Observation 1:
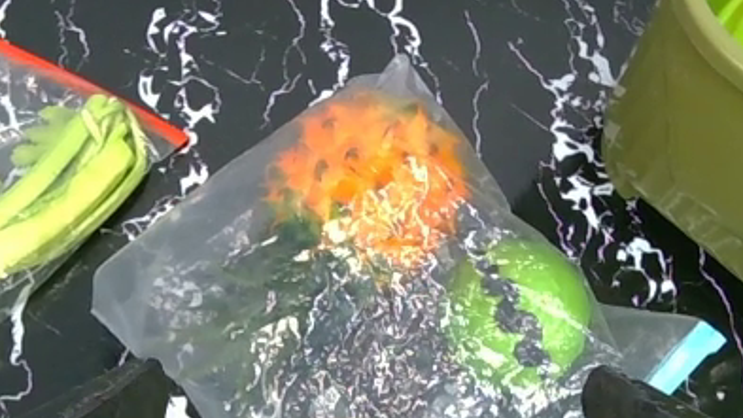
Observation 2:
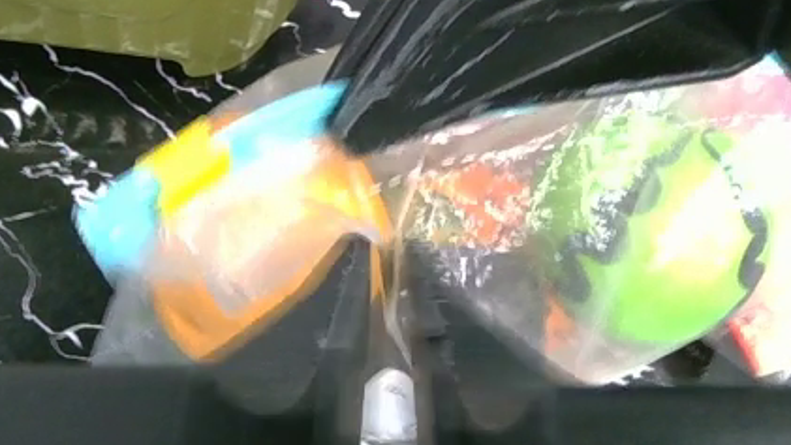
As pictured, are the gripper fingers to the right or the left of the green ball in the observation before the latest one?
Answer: left
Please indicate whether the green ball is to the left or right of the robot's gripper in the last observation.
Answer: right
